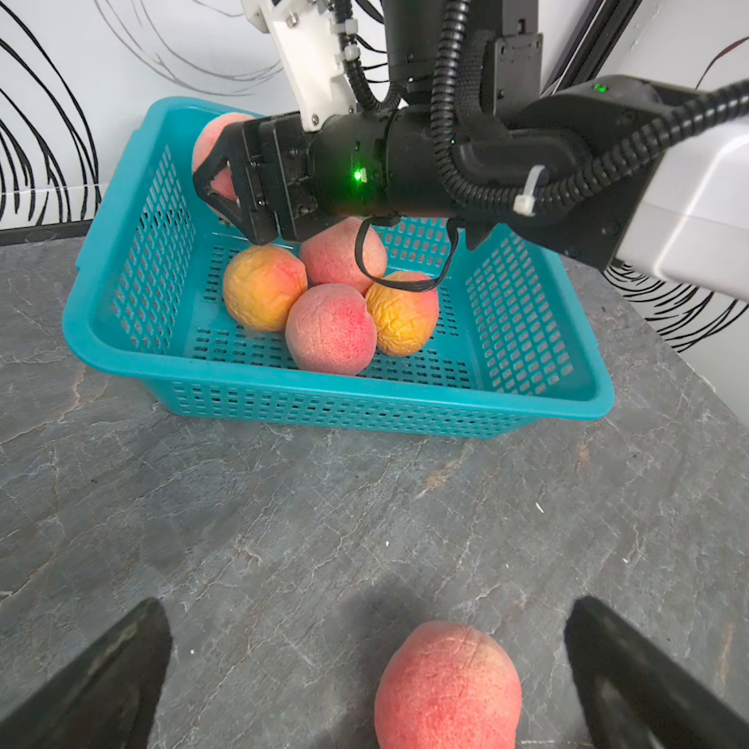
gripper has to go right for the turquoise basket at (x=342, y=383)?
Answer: nope
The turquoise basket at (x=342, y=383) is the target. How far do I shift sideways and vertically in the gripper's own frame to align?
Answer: Left 1.4 cm and down 2.4 cm.
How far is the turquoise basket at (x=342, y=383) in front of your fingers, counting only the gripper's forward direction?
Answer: About 15.3 cm.
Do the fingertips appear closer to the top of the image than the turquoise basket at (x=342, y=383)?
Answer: Nope.
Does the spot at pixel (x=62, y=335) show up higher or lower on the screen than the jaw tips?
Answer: Higher.
